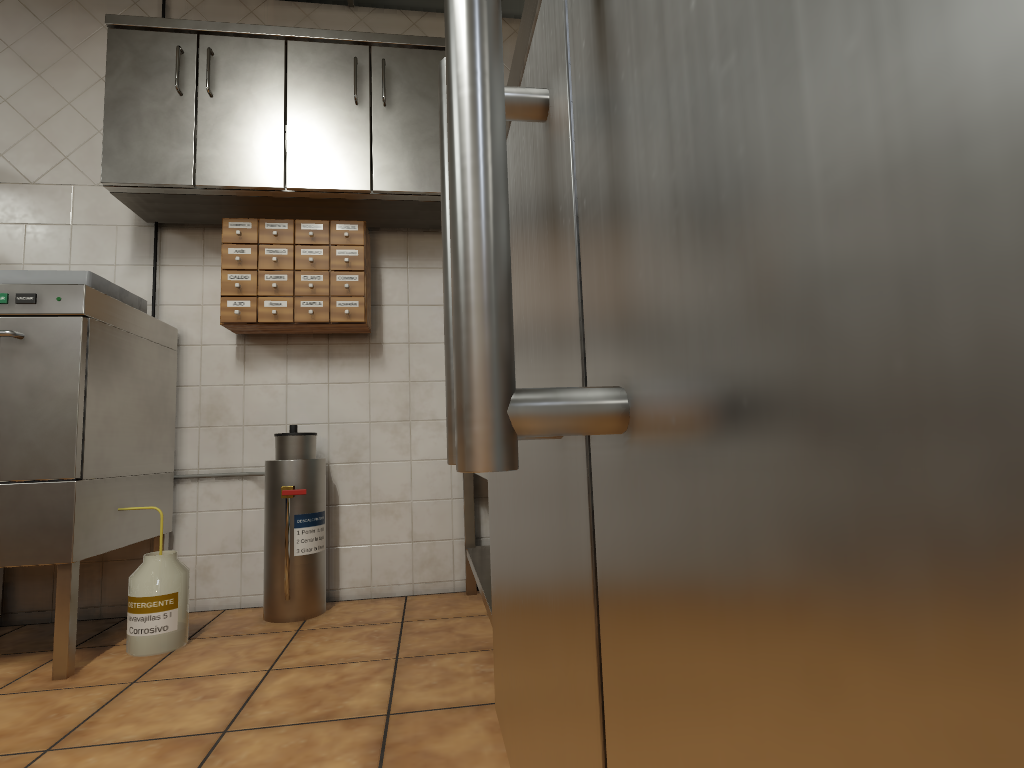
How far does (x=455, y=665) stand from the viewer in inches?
58.21

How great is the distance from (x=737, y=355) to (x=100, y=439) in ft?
6.492

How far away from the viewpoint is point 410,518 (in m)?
2.244

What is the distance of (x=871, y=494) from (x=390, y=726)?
131.5 centimetres

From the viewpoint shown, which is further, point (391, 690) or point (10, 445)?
point (10, 445)

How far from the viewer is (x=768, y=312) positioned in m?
0.117

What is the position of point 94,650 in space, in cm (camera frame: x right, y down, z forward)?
(-126.4, 80.7, 170.2)

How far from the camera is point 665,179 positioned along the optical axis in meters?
0.165

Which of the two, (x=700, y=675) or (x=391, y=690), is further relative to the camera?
(x=391, y=690)

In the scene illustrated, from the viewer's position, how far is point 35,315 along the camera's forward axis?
61.73 inches

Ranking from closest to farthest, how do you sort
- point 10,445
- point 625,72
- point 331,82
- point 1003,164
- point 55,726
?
point 1003,164 → point 625,72 → point 55,726 → point 10,445 → point 331,82

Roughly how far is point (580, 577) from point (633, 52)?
0.716ft

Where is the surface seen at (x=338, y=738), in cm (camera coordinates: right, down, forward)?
(-34.7, 70.8, 112.3)

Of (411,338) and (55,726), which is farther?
(411,338)

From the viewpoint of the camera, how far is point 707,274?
14.1cm

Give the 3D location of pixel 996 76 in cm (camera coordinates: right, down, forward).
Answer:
(6.0, -3.8, 6.9)

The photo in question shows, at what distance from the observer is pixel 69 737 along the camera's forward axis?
116.9 cm

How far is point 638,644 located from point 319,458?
6.691 ft

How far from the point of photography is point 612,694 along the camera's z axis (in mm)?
224

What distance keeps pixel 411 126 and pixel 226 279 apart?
88.6 cm

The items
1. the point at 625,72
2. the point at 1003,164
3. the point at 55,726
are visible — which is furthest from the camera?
the point at 55,726

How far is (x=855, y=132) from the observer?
3.63 inches

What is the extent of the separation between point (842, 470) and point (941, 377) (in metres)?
0.025
